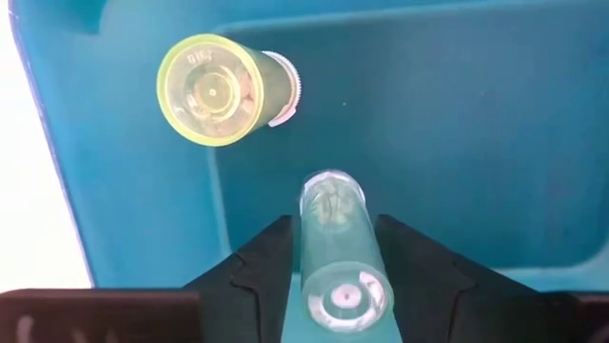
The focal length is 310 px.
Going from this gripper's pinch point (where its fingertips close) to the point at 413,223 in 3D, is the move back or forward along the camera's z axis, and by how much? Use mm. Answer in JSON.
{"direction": "forward", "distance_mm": 22}

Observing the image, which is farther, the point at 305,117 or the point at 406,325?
the point at 305,117

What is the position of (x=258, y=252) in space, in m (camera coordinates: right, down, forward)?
(-0.012, 0.019, 0.075)

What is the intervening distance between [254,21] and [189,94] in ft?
0.215

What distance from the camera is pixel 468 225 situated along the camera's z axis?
13.0 cm

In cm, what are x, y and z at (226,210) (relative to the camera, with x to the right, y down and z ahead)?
(-3.5, 1.6, 13.5)

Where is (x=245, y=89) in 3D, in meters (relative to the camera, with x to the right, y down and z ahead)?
(-0.012, -0.017, 0.062)

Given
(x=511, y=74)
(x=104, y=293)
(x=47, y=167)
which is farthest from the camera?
(x=47, y=167)

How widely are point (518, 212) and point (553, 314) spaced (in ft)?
0.344

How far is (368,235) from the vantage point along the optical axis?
0.089 metres

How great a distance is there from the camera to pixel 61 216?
14.7 centimetres

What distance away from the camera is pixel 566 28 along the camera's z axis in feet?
0.350

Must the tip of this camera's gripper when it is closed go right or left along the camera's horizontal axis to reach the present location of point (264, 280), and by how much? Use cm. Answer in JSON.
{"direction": "left", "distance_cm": 1.9}

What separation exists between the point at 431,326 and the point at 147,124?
4.89 inches

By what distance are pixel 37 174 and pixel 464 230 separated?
0.193 meters

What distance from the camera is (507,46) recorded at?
0.110 m

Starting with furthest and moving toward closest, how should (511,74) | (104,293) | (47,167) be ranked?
(47,167) → (511,74) → (104,293)

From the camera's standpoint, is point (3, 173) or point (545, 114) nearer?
point (545, 114)

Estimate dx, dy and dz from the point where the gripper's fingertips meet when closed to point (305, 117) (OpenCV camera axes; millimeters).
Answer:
(-11, -40, 13)

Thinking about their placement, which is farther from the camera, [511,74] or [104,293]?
[511,74]

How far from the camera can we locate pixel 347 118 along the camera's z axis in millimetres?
121

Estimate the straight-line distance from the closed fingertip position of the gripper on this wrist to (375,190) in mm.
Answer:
29

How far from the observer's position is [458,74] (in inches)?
4.48

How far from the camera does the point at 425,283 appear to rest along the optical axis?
2.78 inches

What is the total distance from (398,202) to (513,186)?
46mm

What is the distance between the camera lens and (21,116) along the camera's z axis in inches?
5.28

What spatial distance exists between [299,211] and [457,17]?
0.308ft
